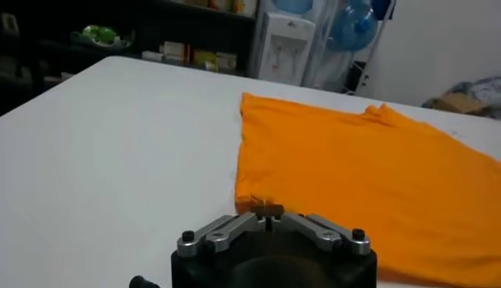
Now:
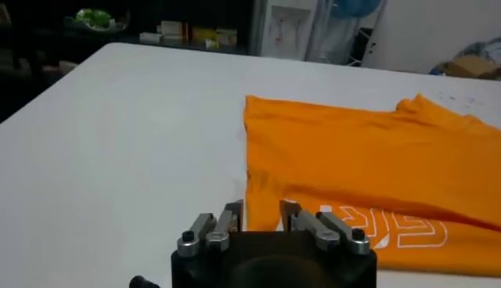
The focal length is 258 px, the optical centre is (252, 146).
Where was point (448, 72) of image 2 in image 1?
[437, 107]
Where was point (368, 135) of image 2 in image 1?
[351, 156]
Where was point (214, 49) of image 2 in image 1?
[213, 70]
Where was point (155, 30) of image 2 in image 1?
[157, 50]
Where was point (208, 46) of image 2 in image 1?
[208, 68]
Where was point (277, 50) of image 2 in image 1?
[274, 77]
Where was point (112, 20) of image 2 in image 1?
[117, 37]
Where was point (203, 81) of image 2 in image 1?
[196, 97]
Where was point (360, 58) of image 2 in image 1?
[353, 89]
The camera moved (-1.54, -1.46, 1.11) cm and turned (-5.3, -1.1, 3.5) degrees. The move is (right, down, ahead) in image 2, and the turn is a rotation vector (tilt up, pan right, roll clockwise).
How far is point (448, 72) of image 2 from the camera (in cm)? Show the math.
Match in image 1: (437, 107)
Lens distortion: small
Without the rotation = (437, 107) rotated by (5.3, 1.1, -3.5) degrees = (445, 70)
Parallax in x = 445 − 448 = -3 px, too small to triangulate
Estimated depth ≈ 204.6 cm
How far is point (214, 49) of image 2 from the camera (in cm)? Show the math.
Match in image 1: (213, 70)
Lens distortion: small
Without the rotation = (213, 70) rotated by (5.3, 1.1, -3.5) degrees = (211, 46)
Parallax in x = 211 − 214 = -3 px, too small to triangulate
Estimated depth ≈ 169.0 cm
